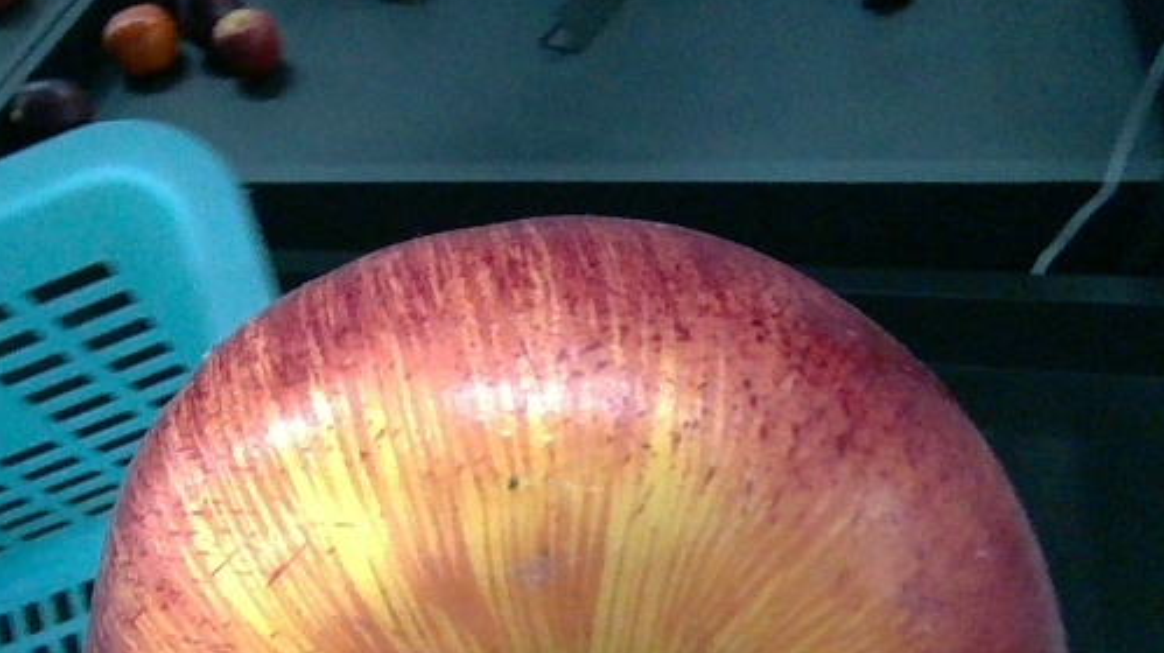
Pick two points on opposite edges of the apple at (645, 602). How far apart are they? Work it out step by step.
True size ≈ 6.7 cm
Edge pixels: (94, 602), (1055, 602)
Apparent size = 1055 - 94 = 961 px
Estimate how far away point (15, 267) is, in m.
0.248
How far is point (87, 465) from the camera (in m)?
0.328
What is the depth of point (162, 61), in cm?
108.8
